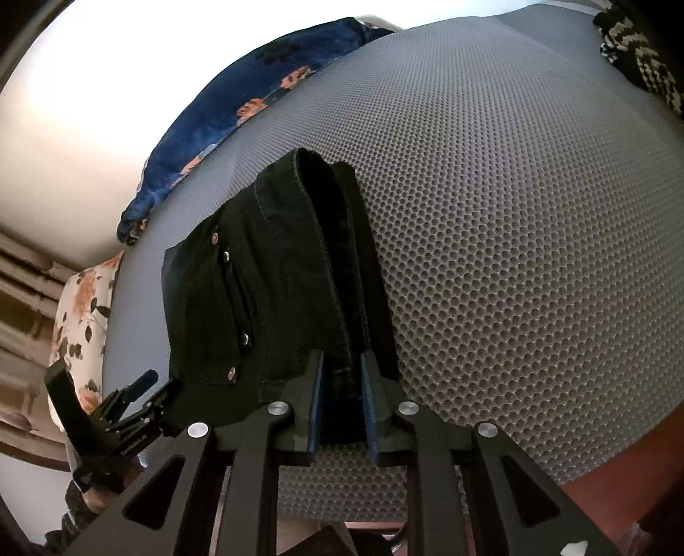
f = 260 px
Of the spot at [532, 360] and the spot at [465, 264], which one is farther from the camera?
The spot at [465, 264]
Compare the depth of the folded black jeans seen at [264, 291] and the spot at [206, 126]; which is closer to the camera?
The folded black jeans seen at [264, 291]
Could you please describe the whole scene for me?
A folded black garment lies on a grey, dimpled surface, with the dark jaws of a gripper at the bottom of the view. Behind it are a dark blue fabric item with orange floral patterns and a pale floral one near a light wall. Part of a black-and-cream patterned item is visible in the upper right corner.
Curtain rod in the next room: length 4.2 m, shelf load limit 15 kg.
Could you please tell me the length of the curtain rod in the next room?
The curtain rod in the next room is 4.2 m long.
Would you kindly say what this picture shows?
A wide-angle view shows a folded black garment with metal buttons on a grey textured surface, with black gripper jaws in front of it.
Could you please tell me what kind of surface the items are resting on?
They are resting on a grey, padded-looking surface with a dimpled mesh texture.
